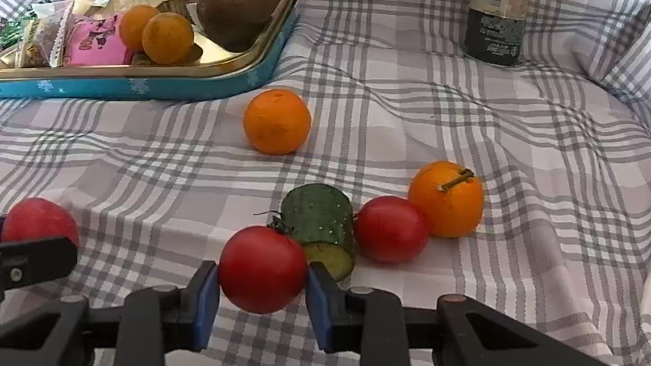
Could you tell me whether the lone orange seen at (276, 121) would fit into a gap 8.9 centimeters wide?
yes
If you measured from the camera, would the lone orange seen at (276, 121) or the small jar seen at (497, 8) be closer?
the lone orange
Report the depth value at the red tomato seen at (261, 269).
approximately 0.133 meters
